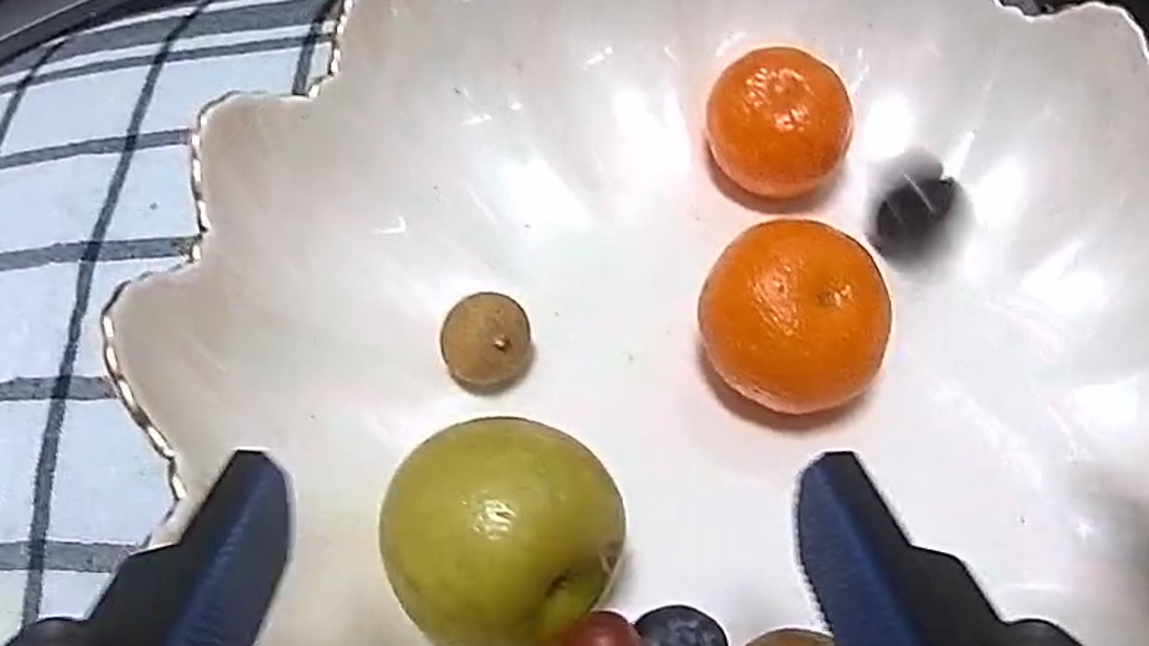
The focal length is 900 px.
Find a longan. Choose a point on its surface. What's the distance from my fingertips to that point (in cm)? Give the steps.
Where the fingertips would meet: pixel (538, 469), depth ≈ 13.1 cm
Longan: pixel (485, 339), depth ≈ 21.3 cm
Forward = object depth - fingertip depth = 21.3 - 13.1 = 8.2 cm
Right of the fingertips ≈ -1.3 cm
Down from the fingertips ≈ -1.0 cm
Total distance = sqrt(forward^2 + right^2 + down^2) = sqrt(8.2^2 + (-1.3)^2 + (-1.0)^2) = 8.4 cm
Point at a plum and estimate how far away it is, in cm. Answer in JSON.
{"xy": [912, 199], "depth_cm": 25.4}
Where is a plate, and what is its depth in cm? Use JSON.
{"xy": [1110, 482], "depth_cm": 18.8}
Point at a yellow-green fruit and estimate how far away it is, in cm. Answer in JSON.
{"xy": [501, 539], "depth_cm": 15.1}
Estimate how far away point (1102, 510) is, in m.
0.18
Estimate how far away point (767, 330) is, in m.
0.20
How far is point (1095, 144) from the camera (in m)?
0.23
